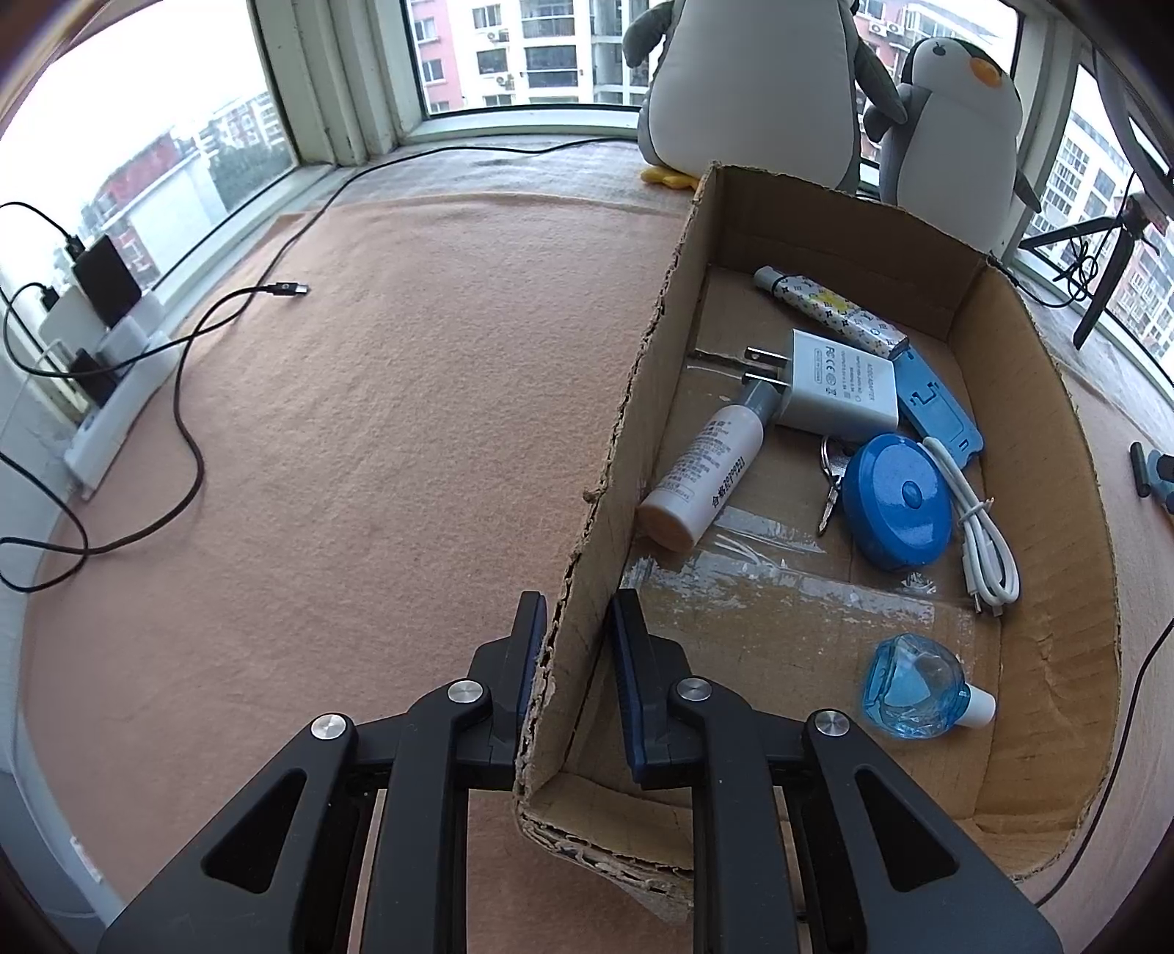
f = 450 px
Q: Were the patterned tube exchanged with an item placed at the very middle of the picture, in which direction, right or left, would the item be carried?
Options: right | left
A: right
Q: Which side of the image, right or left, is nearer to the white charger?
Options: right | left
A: right
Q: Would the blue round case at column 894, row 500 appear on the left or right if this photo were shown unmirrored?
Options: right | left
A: right
